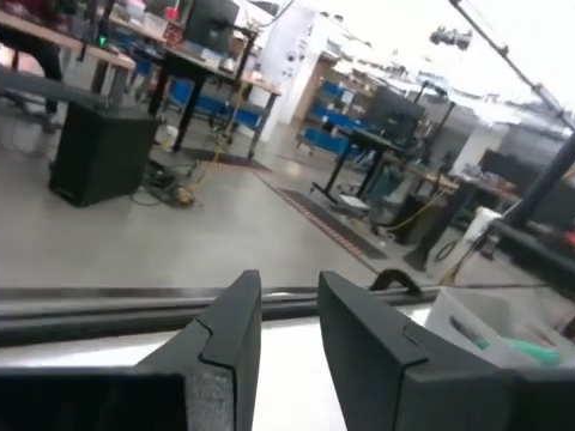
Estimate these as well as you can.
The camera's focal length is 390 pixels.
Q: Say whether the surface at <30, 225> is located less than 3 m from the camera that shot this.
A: yes
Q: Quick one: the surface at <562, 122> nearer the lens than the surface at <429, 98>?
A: yes
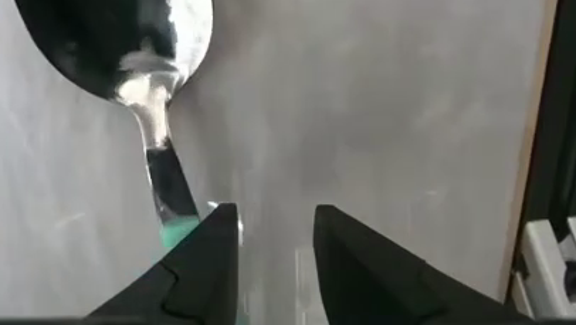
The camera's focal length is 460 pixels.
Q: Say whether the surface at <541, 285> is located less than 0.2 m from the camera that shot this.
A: yes
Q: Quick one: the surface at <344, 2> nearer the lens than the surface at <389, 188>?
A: yes
